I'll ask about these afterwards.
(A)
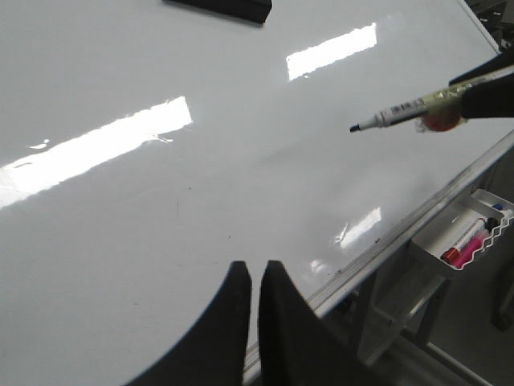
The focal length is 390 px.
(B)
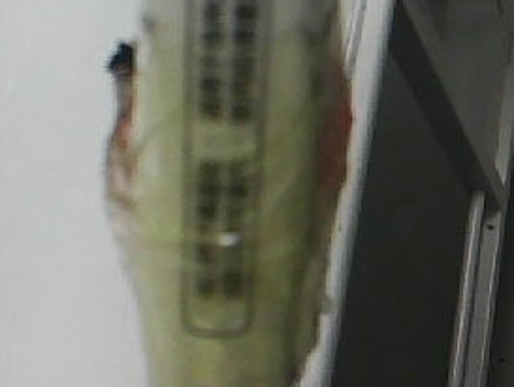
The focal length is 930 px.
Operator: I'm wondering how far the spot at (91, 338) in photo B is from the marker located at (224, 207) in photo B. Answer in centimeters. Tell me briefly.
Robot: Around 18.4 centimetres.
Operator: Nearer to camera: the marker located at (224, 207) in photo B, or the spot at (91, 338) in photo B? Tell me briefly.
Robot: The closer one is the marker located at (224, 207) in photo B.
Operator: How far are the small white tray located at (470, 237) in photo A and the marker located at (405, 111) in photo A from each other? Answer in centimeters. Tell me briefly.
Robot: They're about 47.6 centimetres apart.
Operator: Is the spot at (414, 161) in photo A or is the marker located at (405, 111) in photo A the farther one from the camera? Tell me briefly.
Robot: I think the spot at (414, 161) in photo A.
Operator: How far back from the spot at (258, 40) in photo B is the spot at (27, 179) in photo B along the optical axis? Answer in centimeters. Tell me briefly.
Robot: 18.7 centimetres behind.
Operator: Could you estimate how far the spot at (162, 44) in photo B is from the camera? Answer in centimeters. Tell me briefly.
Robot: 7.0 centimetres, roughly.
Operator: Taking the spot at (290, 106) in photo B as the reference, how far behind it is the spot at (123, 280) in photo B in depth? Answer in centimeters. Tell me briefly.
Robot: Approximately 18.4 centimetres.
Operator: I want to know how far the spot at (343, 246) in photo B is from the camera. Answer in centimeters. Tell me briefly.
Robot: Estimated at 26.9 centimetres.
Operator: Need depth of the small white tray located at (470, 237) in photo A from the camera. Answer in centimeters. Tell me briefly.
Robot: That's 67.1 centimetres.
